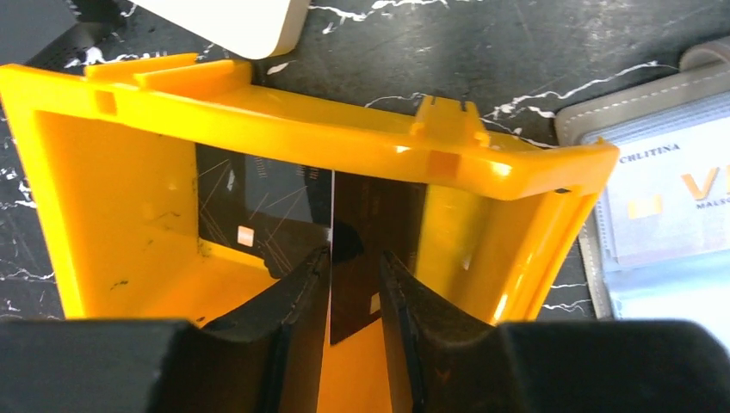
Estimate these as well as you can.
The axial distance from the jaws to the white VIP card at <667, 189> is 0.010 m.
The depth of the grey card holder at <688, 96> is 0.126 m.
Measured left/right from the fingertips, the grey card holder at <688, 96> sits 0.115 m right.
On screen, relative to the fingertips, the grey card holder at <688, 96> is higher.
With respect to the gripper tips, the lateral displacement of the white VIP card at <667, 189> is 0.116 m right.
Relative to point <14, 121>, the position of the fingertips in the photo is lower.
